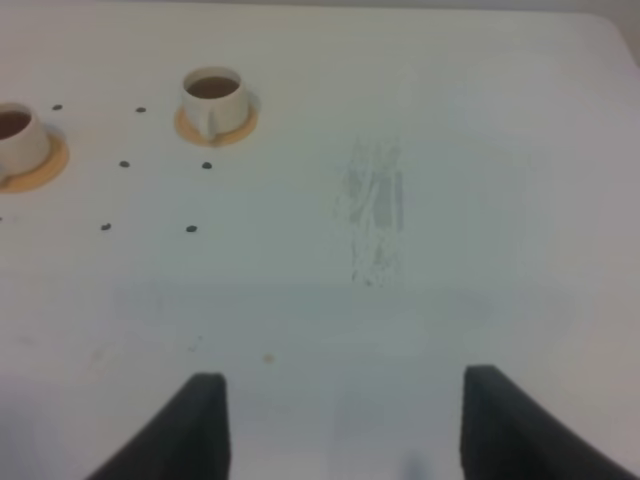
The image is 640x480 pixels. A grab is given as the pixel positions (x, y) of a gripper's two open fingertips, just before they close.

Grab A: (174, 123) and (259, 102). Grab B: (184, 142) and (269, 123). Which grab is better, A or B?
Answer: A

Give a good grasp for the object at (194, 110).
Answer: [[172, 116], [260, 105]]

